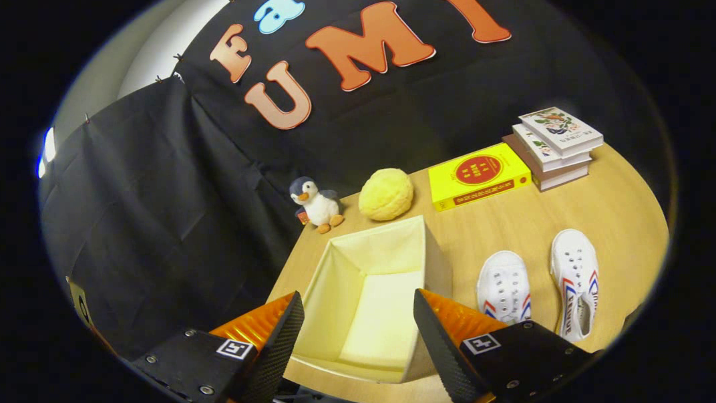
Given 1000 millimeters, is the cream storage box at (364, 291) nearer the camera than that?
yes
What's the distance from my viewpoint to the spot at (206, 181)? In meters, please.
I'd say 0.860 meters.
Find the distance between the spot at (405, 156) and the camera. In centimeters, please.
About 81.6 centimeters.
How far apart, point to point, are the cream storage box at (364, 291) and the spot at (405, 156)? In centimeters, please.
Approximately 58.8 centimeters.
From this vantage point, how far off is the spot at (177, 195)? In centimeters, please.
I'd estimate 73.7 centimeters.
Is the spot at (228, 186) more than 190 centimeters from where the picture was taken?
no
